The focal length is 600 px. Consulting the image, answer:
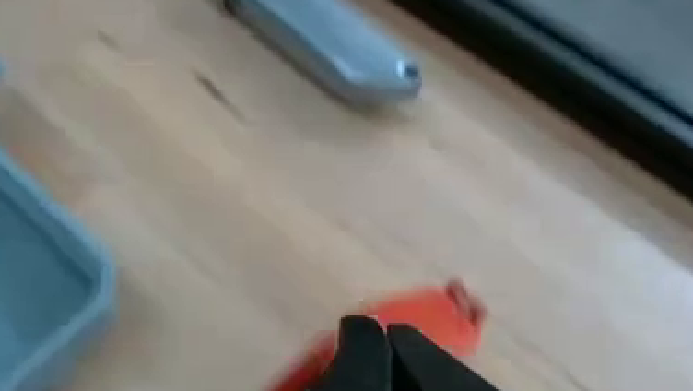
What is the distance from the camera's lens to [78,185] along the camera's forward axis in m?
0.21

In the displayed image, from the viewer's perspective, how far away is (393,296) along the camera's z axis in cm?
19.6

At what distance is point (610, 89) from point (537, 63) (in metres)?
0.03

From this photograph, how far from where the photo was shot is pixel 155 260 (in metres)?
0.19

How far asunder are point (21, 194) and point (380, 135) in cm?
12.6

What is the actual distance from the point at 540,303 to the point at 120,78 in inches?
6.98

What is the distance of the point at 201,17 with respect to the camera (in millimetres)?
257

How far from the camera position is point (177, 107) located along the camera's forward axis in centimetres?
23.0

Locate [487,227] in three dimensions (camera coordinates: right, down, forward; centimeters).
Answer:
(5.0, 1.2, 21.5)

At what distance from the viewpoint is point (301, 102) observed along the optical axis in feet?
0.78

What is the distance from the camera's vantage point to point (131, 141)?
21.9cm

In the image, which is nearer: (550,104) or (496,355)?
(496,355)

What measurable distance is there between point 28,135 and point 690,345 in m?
0.24

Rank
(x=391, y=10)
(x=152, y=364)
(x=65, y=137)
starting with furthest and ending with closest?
1. (x=391, y=10)
2. (x=65, y=137)
3. (x=152, y=364)

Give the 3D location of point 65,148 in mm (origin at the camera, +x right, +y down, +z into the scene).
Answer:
(-101, -17, 215)

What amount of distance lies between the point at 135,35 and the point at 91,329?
132mm

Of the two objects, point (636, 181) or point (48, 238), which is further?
point (636, 181)

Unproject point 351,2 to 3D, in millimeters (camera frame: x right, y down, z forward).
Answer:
(2, -83, 269)

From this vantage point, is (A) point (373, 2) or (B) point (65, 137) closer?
(B) point (65, 137)

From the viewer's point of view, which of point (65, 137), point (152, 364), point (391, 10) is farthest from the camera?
point (391, 10)

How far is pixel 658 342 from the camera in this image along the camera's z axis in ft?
0.65

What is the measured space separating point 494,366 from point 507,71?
0.415 feet

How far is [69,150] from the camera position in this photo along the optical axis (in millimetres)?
214
